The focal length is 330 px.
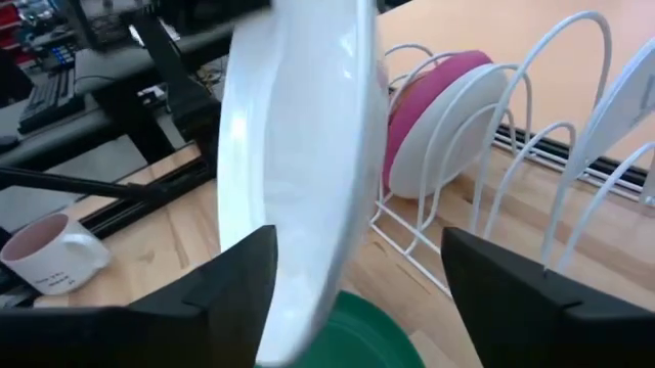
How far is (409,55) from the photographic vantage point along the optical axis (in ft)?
2.877

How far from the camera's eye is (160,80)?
82.2 centimetres

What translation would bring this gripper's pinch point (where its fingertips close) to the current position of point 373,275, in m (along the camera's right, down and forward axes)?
(0.037, 0.092, 0.289)

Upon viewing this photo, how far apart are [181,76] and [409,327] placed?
20.73 inches

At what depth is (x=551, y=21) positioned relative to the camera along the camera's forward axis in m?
0.834

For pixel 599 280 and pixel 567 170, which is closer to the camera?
pixel 567 170

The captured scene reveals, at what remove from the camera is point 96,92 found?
75.2 centimetres

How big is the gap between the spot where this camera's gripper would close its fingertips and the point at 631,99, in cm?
22.2

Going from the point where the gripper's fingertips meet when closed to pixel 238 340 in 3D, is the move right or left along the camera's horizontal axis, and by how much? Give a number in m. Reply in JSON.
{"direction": "left", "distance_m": 0.031}

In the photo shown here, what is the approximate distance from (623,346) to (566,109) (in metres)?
0.632

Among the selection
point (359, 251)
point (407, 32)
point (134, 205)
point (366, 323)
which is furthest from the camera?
point (407, 32)

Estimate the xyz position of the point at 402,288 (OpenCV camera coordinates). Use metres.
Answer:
(0.079, 0.120, 0.377)

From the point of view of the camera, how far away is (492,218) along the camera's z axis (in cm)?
38.6

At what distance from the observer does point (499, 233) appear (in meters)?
0.401

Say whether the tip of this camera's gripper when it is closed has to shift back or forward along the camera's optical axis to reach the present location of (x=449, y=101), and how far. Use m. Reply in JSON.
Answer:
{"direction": "forward", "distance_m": 0.225}

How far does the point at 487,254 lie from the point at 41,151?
949mm

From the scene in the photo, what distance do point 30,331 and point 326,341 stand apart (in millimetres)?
329

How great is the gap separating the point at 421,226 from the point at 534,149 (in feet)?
0.680

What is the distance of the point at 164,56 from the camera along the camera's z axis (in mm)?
557

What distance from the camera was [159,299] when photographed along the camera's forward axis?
0.060m

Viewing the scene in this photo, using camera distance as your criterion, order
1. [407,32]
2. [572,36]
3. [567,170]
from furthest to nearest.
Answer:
[407,32] > [572,36] > [567,170]

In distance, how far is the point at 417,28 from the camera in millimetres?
1027

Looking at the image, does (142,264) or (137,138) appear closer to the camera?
(142,264)

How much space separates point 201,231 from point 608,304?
1.776 ft

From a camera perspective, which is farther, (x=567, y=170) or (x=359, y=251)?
(x=359, y=251)

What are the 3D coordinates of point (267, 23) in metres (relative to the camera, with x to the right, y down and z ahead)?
(-0.044, -0.109, 0.225)

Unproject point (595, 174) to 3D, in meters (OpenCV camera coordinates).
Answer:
(0.334, -0.011, 0.420)
